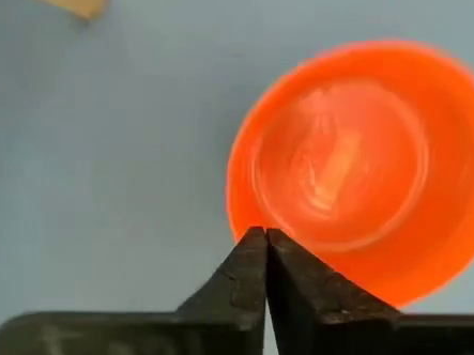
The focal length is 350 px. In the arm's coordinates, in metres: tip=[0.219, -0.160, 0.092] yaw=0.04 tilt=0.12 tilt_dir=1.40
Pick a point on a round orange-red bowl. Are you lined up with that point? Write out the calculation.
Round orange-red bowl: pixel (370, 166)
Where the gripper would land: (252, 194)
Offset right in the image ≈ 0.060 m
Offset up in the image ≈ 0.012 m
Image right, in the arm's axes = (cos(yaw), sin(yaw)) = (cos(0.04), sin(0.04)) = (0.999, 0.040)
Image up, in the arm's axes = (-sin(yaw), cos(yaw)) = (-0.040, 0.999)
Move = offset right × image right + offset up × image up = 0.060 × (0.999, 0.040) + 0.012 × (-0.040, 0.999) = (0.059, 0.014) m
New position = tip + move = (0.219, -0.160) + (0.059, 0.014) = (0.278, -0.146) m
Length of the move = √(0.059² + 0.014²) = 0.061 m
Lined up (within 0.02 m)? 0.061 ≥ 0.02, so no
